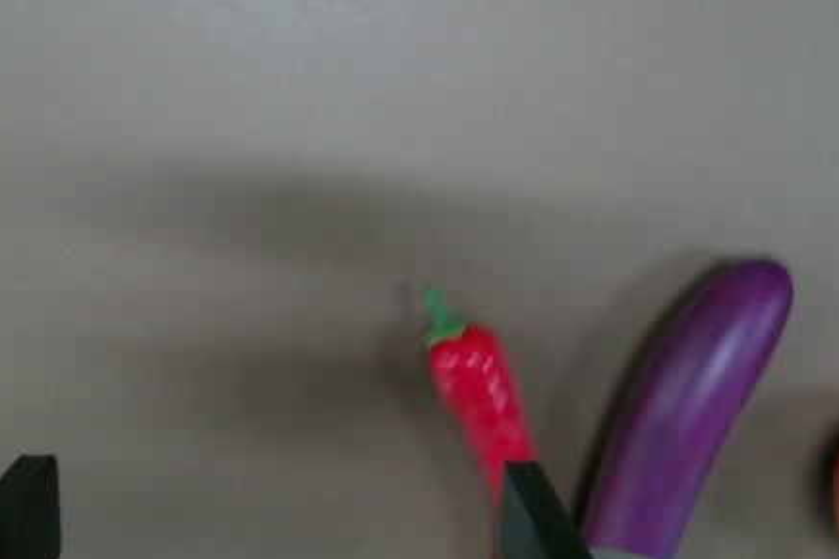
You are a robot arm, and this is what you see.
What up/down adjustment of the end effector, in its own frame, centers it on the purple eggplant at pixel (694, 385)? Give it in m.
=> down 0.027 m
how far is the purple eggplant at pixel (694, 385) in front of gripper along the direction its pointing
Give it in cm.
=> around 12.9 cm
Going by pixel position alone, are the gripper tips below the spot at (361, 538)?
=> no
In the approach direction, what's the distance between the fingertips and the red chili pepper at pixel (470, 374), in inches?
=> around 5.7 in
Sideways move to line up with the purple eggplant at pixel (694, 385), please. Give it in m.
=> right 0.155 m
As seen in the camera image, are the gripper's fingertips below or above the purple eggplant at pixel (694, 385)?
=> below
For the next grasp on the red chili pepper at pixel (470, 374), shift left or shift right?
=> right
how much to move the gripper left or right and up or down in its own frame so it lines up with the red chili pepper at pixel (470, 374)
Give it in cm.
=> right 6.9 cm and down 2.7 cm
